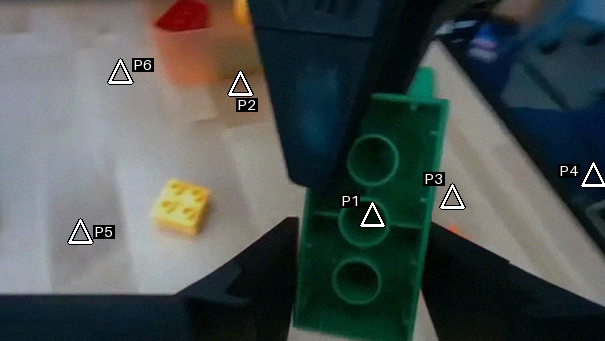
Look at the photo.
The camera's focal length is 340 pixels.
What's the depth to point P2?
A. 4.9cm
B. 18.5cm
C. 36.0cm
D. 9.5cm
C
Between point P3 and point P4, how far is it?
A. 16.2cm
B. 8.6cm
A
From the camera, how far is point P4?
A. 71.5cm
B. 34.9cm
B
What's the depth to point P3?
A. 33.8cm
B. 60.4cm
A
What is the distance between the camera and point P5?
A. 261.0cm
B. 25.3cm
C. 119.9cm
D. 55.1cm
B
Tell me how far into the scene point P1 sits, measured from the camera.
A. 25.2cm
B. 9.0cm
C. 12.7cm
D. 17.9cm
B
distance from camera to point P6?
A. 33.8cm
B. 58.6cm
A
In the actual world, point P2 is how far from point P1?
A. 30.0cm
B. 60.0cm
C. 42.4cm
A
